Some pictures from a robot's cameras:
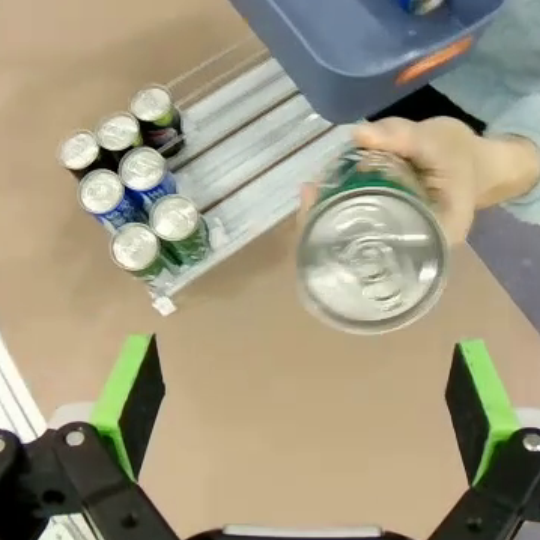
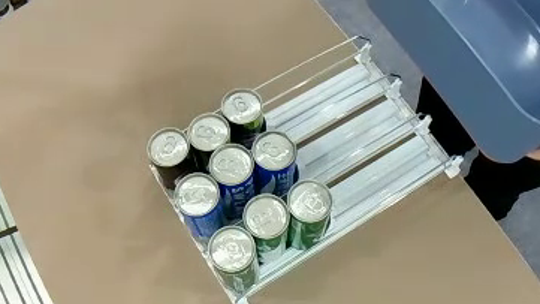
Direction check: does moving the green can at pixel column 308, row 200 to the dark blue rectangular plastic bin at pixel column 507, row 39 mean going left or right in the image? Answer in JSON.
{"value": "right"}
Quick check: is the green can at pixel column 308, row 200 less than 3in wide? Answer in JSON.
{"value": true}
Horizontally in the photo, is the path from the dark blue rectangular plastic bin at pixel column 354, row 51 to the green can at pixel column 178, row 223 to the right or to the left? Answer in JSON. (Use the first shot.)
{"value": "left"}
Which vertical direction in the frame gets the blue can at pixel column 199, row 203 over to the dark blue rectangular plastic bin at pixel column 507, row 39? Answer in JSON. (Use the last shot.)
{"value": "up"}
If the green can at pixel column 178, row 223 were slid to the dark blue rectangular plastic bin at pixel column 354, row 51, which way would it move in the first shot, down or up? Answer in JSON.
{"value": "up"}
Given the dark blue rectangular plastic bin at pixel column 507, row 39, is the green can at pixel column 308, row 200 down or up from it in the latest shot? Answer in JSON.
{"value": "down"}
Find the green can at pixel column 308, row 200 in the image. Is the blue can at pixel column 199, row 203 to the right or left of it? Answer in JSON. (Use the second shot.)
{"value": "left"}
